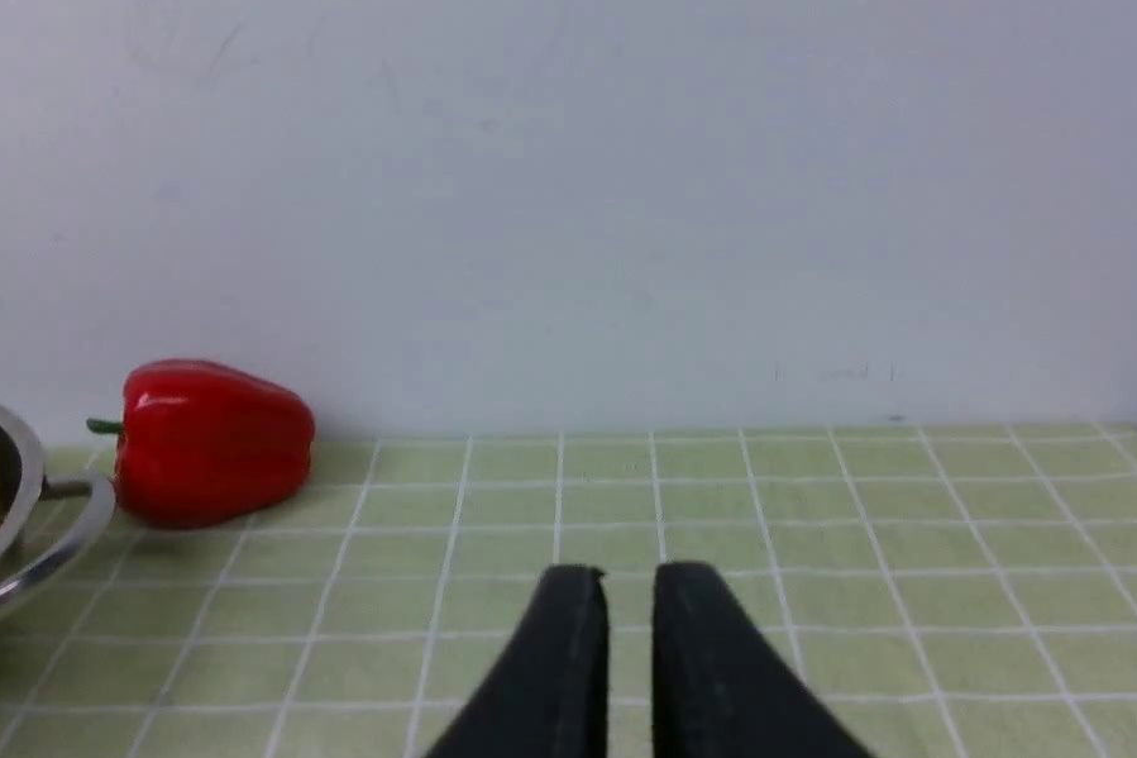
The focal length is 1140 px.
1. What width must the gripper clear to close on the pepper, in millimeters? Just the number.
88
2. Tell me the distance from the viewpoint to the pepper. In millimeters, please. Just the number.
522
